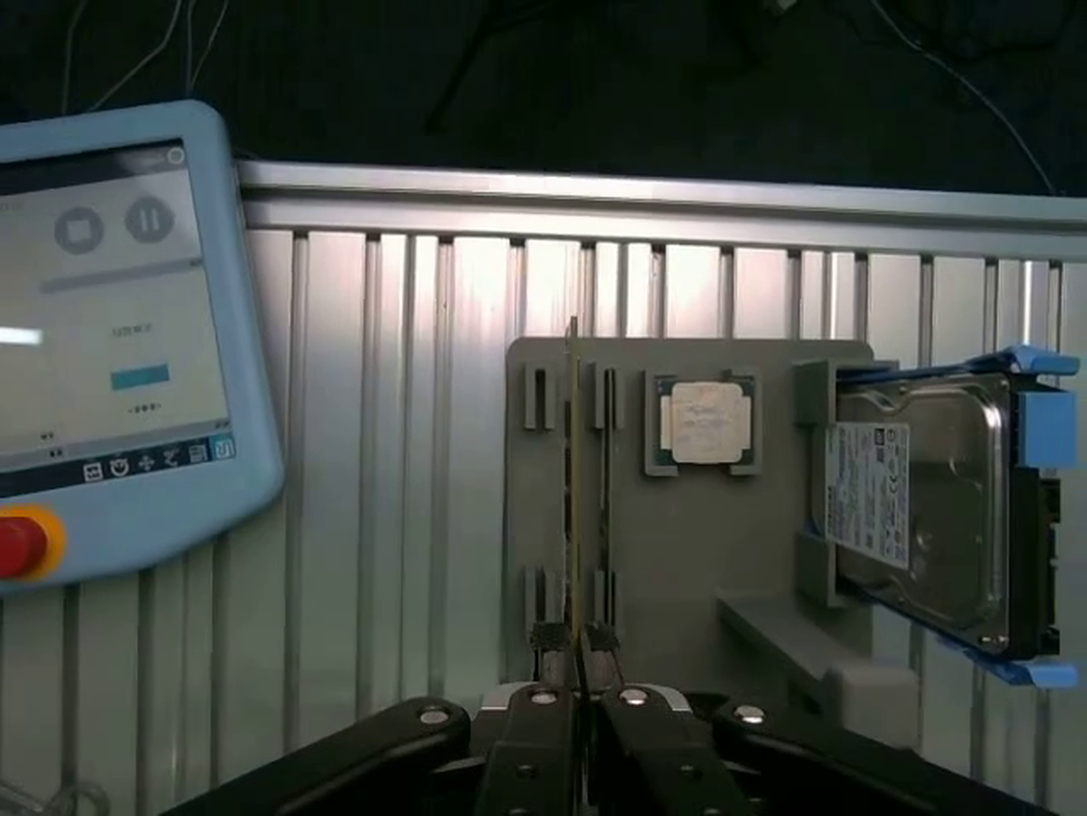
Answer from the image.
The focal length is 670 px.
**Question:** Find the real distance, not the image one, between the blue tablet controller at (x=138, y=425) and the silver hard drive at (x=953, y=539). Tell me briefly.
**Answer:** Roughly 36.7 cm in a straight line.

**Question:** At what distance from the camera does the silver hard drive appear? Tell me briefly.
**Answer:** Roughly 24.9 cm from the viewpoint.

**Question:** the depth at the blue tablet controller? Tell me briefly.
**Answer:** Depth: 33.0 cm.

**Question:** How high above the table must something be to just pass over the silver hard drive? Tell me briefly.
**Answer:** It reaches 15.7 cm.

